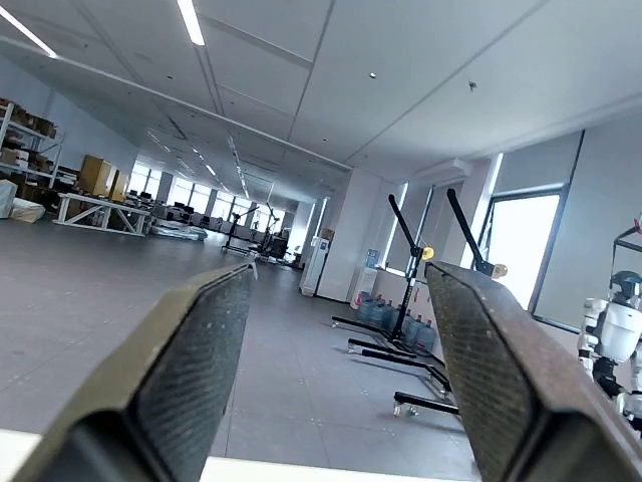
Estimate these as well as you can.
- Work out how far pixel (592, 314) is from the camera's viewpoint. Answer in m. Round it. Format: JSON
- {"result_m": 1.45}
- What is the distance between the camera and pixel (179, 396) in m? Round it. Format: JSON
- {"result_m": 0.07}
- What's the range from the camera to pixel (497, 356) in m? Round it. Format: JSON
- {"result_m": 0.07}
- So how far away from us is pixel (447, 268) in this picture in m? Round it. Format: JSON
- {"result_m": 0.09}
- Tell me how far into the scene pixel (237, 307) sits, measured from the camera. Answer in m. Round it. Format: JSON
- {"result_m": 0.09}
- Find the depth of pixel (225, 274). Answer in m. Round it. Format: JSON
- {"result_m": 0.09}
